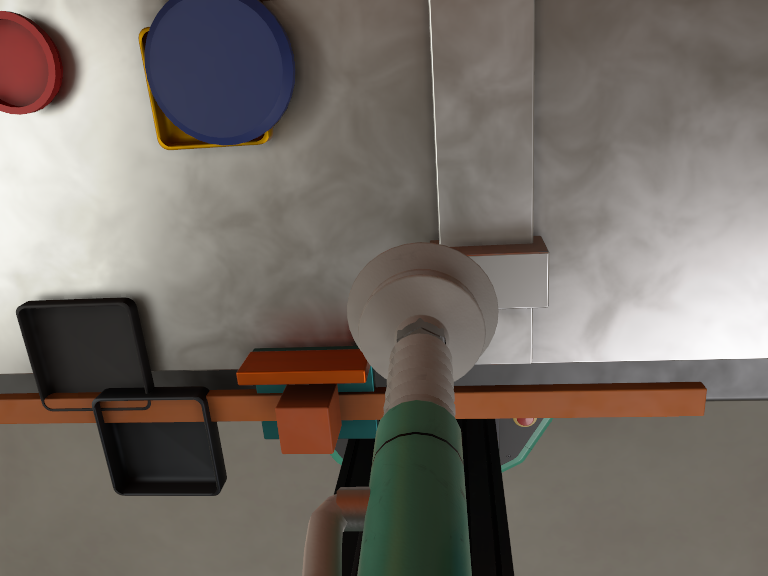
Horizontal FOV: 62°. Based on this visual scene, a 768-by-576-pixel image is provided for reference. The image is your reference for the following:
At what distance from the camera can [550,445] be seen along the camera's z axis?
158.3 centimetres

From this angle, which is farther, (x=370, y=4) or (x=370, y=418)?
(x=370, y=418)

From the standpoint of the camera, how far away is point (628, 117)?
0.53 m

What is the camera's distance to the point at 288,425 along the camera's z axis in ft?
1.92

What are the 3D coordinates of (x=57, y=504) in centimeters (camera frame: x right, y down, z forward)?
(-92.1, 61.1, 180.1)

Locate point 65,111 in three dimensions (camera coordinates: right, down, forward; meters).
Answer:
(-0.286, -0.158, 0.573)

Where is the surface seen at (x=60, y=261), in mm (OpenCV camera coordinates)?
(-317, -26, 626)

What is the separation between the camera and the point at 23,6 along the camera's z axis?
545 millimetres

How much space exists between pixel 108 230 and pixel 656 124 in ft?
1.65

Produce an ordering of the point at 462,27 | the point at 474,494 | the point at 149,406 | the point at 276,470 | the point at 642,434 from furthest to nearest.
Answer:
the point at 276,470 > the point at 642,434 > the point at 474,494 > the point at 149,406 > the point at 462,27

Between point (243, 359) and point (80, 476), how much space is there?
4.553 feet

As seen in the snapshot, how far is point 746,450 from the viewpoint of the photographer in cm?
153.5

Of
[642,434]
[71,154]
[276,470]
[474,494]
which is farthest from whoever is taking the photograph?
[276,470]

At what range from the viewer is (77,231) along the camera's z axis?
0.61m

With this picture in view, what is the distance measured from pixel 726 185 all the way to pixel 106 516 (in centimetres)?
180.8

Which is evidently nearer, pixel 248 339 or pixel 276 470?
pixel 248 339

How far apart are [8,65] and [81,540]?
167.1 centimetres

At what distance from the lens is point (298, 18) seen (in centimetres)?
52.7

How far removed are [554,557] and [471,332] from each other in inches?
68.25

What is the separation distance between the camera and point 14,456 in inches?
69.17

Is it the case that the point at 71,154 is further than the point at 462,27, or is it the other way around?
the point at 71,154

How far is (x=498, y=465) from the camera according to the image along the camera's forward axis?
107.3 centimetres

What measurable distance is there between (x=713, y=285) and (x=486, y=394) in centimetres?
22.6
